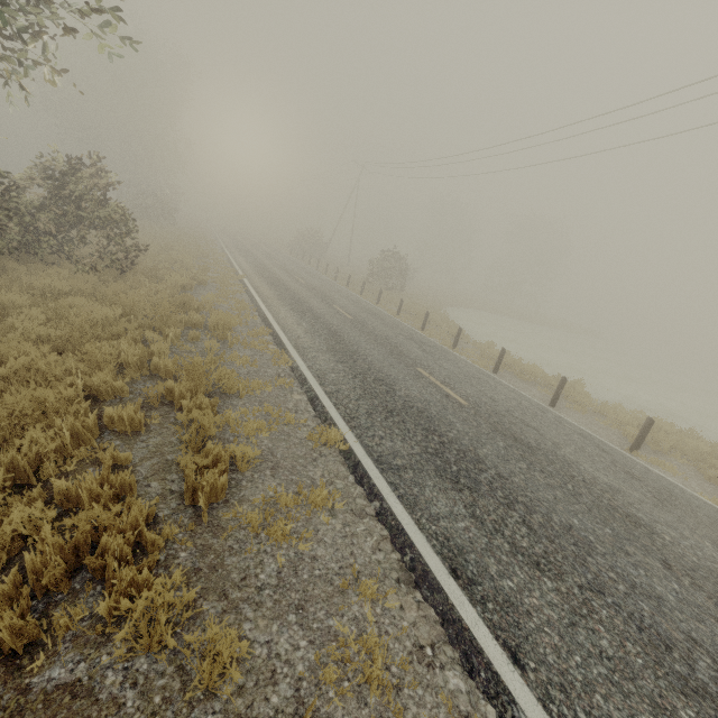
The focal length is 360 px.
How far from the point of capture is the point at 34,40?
6566 mm

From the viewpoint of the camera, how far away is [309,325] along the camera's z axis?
12.2 metres

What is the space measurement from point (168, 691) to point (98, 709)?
41 centimetres

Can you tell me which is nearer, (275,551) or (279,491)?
(275,551)

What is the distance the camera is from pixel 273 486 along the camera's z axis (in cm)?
471

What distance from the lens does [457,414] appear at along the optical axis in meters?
7.98

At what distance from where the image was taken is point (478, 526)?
15.4 feet

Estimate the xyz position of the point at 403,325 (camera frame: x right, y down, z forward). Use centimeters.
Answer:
(209, -156, 1694)

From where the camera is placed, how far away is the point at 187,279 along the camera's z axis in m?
13.3

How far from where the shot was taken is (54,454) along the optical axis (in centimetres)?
418

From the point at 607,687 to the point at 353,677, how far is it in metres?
2.24

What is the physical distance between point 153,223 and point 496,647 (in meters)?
34.1

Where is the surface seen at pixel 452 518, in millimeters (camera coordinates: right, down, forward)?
(1231, 2101, 4719)

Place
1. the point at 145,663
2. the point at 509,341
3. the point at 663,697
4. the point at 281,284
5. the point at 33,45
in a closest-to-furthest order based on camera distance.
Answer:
the point at 145,663, the point at 663,697, the point at 33,45, the point at 281,284, the point at 509,341

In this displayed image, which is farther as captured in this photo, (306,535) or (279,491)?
(279,491)

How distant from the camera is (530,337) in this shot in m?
31.1

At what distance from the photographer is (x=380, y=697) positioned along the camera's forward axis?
280cm

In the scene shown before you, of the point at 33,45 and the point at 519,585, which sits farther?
the point at 33,45

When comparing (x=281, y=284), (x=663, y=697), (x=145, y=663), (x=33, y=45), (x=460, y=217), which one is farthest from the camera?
(x=460, y=217)

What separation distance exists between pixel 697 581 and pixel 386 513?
4146 millimetres
